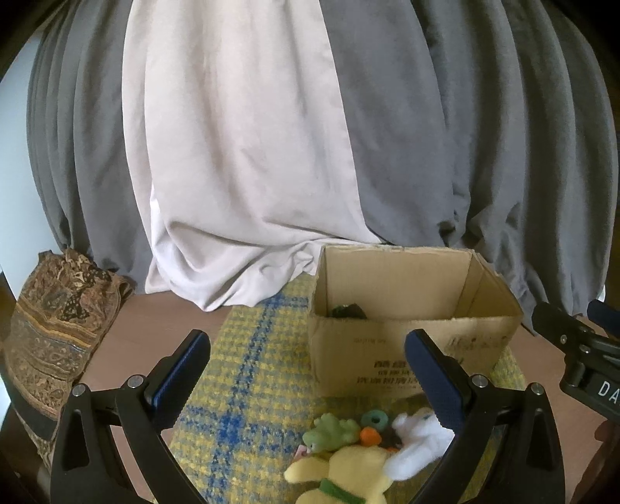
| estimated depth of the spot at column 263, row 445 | 0.224 m |
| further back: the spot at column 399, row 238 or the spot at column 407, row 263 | the spot at column 399, row 238 |
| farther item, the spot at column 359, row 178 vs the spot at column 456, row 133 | the spot at column 359, row 178 |
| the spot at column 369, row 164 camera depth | 0.413 m |
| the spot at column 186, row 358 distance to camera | 0.081 m |
